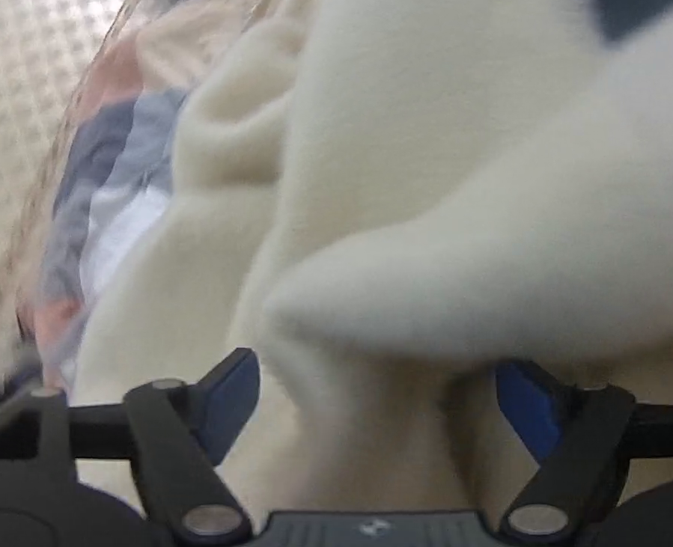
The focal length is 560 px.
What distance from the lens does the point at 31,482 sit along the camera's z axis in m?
0.062

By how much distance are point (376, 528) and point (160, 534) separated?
25mm

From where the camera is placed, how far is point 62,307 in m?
0.612

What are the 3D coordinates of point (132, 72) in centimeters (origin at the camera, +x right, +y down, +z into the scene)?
(-31.1, -29.3, 76.1)

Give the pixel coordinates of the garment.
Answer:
(518, 182)

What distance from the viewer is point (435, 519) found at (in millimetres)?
60

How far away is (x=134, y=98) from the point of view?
740 millimetres

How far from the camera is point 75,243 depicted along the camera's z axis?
0.639 m

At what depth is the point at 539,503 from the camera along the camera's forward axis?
0.203 ft

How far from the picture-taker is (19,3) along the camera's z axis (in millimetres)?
891

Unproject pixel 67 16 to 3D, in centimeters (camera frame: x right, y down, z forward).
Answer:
(-55.6, -50.6, 95.2)

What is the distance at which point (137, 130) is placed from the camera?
706 millimetres

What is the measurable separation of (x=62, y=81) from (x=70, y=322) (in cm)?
57.9
